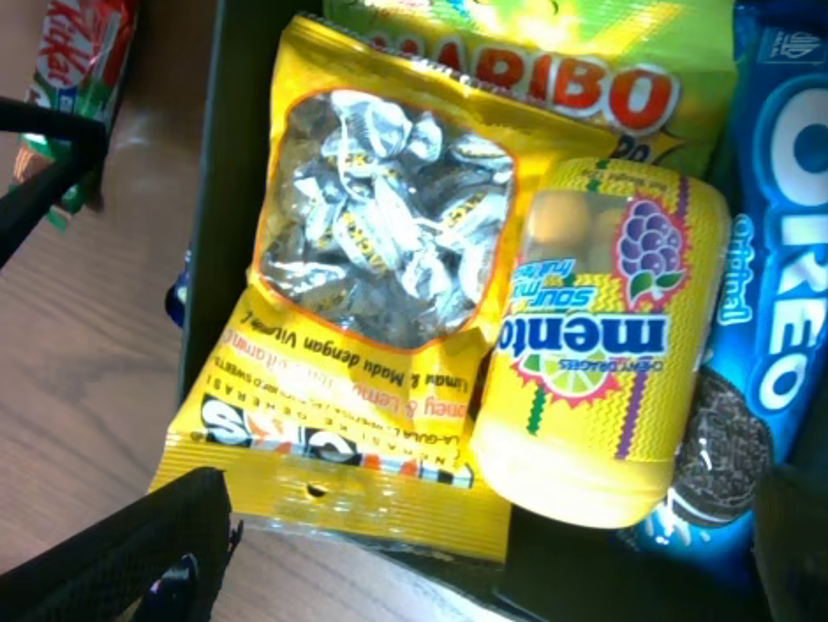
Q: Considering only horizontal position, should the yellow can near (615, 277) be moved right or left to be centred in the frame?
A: left
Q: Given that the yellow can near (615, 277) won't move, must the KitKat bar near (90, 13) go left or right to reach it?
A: right
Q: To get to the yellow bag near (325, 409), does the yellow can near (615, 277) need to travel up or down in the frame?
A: down
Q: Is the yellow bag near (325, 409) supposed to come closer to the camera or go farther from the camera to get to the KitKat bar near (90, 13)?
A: farther
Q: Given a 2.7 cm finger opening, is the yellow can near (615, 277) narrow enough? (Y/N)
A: N
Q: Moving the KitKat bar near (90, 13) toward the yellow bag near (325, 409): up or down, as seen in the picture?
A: down
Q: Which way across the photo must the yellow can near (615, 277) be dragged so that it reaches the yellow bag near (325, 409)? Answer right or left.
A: left
